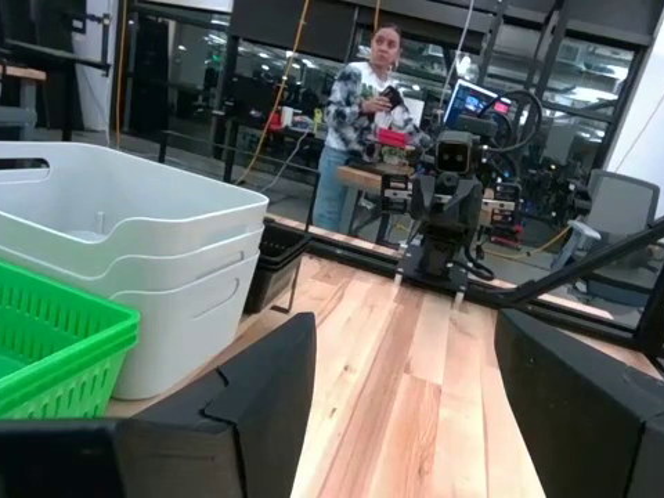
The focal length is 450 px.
I want to know how far the point at 188,288 is from the camera. Report lengths in centimetres. -> About 32 centimeters.
Determine whether the point at 534,28 or the point at 127,169 is closer to the camera. -> The point at 127,169.
So is the point at 114,125 further from the camera than 800 centimeters, would you say? Yes or no? -> No.
depth of the point at 454,20
Report lengths in centimetres. -> About 352 centimeters.
Depth estimate for the point at 230,58, please. Report lengths in centimetres. -> About 357 centimeters.
From where this photo was taken, how far away is the point at 213,109? Report lengths in centimetres. -> About 362 centimeters.
